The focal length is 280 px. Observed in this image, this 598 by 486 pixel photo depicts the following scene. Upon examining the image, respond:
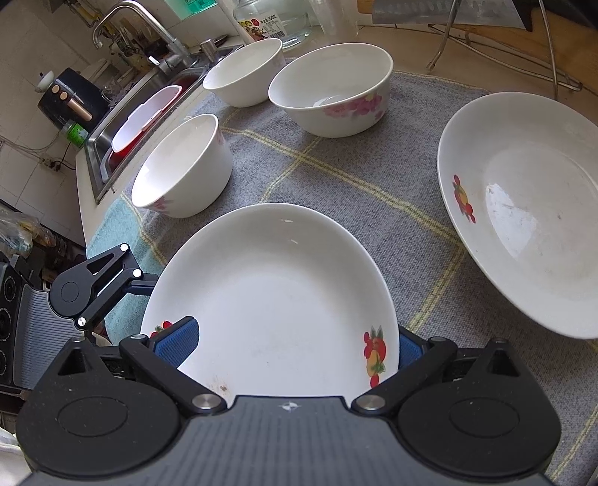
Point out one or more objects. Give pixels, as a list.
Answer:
- red-and-white dish (146, 116)

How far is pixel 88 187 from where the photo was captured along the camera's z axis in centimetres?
50.3

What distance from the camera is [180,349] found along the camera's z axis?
0.110 meters

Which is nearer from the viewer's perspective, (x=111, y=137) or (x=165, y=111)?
(x=165, y=111)

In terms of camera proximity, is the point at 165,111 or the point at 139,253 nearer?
the point at 139,253

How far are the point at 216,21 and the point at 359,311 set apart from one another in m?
0.761

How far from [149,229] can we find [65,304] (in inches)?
5.39

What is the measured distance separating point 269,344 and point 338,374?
0.162 ft

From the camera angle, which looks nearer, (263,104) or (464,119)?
(464,119)

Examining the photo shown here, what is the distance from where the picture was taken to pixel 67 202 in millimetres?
1386

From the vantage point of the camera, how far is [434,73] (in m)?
0.212

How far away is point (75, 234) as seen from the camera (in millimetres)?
1535

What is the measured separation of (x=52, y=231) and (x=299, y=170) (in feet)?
6.575

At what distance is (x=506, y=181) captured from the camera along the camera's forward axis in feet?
0.469

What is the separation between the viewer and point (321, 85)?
0.774ft

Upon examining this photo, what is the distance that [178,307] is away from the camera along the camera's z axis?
188mm

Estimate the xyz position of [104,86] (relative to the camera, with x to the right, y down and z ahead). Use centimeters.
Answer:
(-72.7, -66.1, 75.9)

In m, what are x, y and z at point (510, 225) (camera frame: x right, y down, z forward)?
(0.138, -0.019, 0.133)
